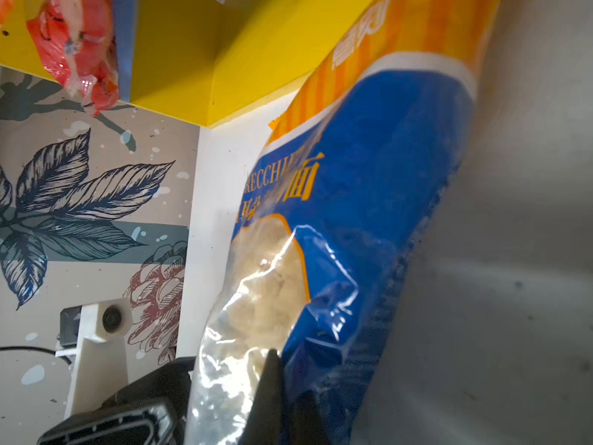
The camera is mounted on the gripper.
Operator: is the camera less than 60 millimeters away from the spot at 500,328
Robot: No.
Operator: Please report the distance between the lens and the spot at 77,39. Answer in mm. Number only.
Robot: 140
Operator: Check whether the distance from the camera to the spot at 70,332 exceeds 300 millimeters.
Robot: No.
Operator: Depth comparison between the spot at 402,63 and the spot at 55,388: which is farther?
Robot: spot at 55,388
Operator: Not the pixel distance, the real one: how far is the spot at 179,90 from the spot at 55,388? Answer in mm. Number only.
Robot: 579
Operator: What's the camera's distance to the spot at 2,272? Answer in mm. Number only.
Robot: 418
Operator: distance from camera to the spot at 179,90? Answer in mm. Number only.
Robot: 415
